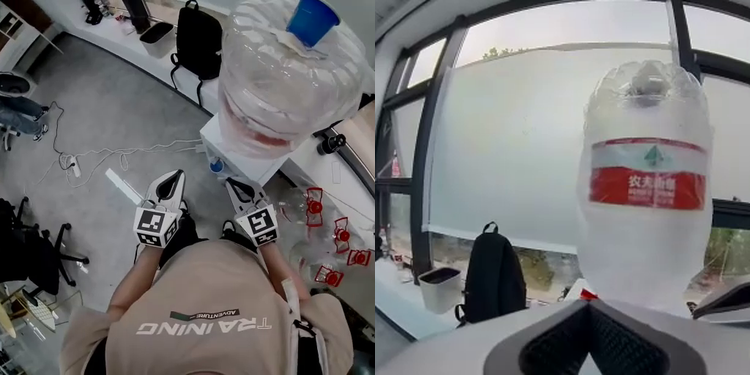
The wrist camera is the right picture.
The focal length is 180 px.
Query: how far is it the surface at (666, 58) to the bottle at pixel (644, 196)
Answer in meters.
Result: 1.136m
Query: From this vantage point, how far off is the bottle at pixel (644, 196) (meters)?
Result: 0.238m
Query: Range to the surface at (536, 52) (meters)?
Result: 1.116m
Query: How far off is the surface at (666, 58) from whoever took this picture (meters)?
Result: 0.885m
Query: Which one is farther, camera-wise: the surface at (513, 84) or the surface at (711, 66)?
Result: the surface at (513, 84)
